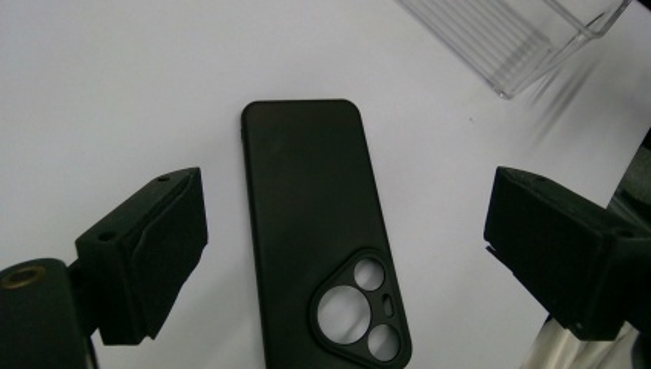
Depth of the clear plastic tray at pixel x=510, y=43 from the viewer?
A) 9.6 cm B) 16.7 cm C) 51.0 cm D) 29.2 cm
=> D) 29.2 cm
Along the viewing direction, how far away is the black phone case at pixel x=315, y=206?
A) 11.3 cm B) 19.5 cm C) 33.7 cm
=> B) 19.5 cm
